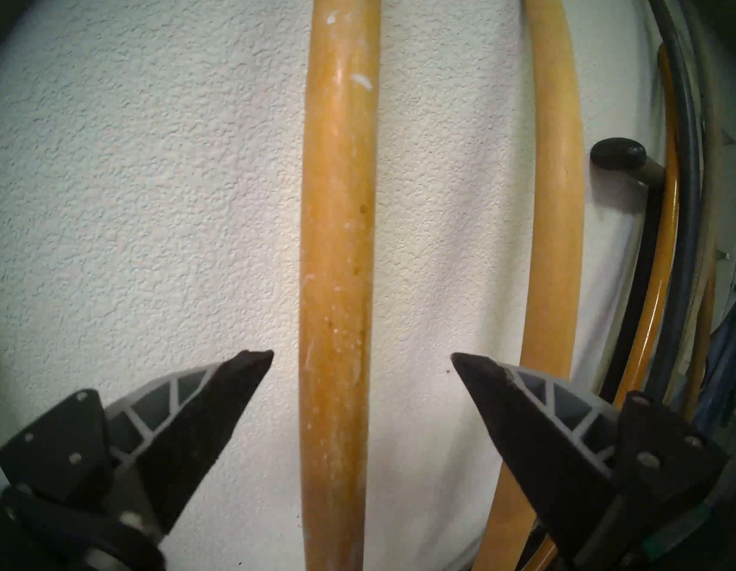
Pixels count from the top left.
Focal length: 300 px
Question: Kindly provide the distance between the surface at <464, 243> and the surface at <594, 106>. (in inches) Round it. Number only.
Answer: 9

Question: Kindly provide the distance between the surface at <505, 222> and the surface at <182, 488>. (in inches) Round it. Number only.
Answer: 11

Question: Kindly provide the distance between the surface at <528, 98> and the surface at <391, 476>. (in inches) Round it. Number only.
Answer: 15

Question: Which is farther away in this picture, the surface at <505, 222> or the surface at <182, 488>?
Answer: surface at <505, 222>

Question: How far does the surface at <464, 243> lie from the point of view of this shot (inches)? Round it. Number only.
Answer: 9

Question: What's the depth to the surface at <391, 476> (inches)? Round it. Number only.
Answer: 11

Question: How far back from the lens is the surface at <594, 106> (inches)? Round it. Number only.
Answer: 11

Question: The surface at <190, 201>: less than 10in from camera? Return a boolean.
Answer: true

